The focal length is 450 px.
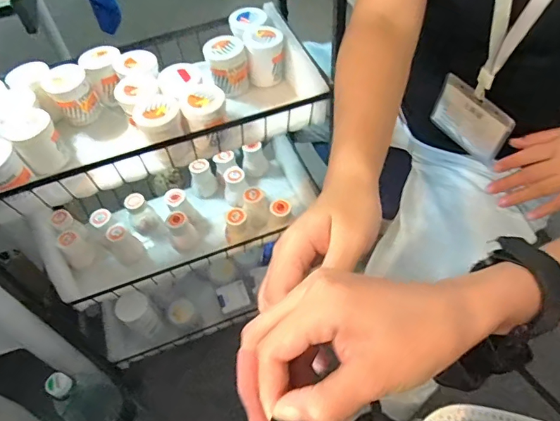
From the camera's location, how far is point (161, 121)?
1.761 ft

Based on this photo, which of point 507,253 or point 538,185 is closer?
point 507,253

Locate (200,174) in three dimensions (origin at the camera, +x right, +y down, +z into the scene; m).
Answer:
(-0.151, -0.068, 0.854)

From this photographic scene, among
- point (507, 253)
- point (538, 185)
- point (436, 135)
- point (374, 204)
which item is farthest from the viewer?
point (436, 135)

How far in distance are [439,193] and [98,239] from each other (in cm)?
59.2

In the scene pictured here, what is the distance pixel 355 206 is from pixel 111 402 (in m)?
0.739

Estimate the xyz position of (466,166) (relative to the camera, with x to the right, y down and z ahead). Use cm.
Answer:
(26.7, -6.3, 64.6)

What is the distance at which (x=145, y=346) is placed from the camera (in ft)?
3.013

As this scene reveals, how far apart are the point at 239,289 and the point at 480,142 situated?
0.587 m

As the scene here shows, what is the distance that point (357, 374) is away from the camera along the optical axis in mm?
204

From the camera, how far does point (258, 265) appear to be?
3.303 ft

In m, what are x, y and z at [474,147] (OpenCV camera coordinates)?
(0.252, -0.082, 0.586)

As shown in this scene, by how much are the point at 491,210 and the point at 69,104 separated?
1.921 ft

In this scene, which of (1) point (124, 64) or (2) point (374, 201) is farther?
(1) point (124, 64)

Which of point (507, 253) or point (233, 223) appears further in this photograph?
point (233, 223)

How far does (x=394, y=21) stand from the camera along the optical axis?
0.457 meters

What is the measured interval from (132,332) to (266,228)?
1.160ft

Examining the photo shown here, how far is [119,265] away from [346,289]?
666mm

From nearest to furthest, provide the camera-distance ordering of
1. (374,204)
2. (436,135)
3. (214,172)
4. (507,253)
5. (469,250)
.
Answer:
(507,253), (374,204), (469,250), (436,135), (214,172)

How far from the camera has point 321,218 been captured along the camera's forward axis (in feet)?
0.972

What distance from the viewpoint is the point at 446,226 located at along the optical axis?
0.610 metres

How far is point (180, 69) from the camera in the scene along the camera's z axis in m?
0.591

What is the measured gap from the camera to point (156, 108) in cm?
54.7
